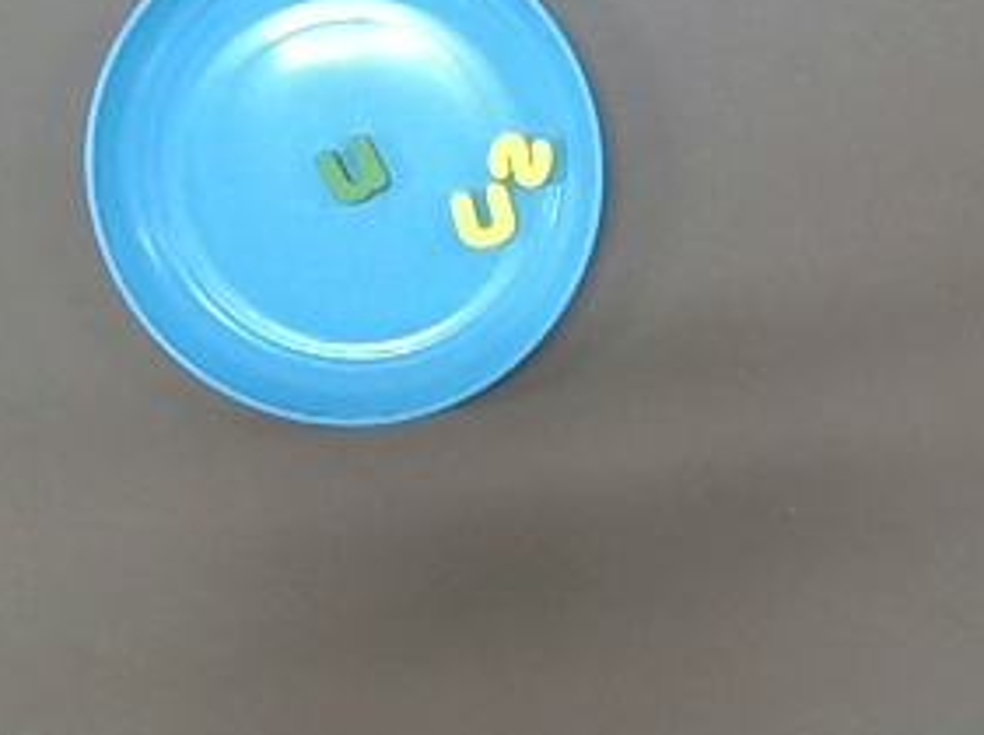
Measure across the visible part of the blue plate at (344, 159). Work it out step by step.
Actual size ≈ 19.6 cm
Opposite edges: (117, 281), (571, 54)
Size in pixels = √((571 − 117)² + (281 − 54)²) = 508 px
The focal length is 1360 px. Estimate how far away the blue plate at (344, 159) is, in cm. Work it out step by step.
Distance from the camera = focal length × actual size ÷ size in pixels = 1360 × 19.6 ÷ 508 = 52.5 cm
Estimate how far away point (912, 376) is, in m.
0.56
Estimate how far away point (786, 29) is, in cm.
53.4
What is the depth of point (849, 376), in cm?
55.6
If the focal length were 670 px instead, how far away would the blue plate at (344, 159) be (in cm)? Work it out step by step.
Distance from the camera = focal length × actual size ÷ size in pixels = 670 × 19.6 ÷ 508 = 25.9 cm
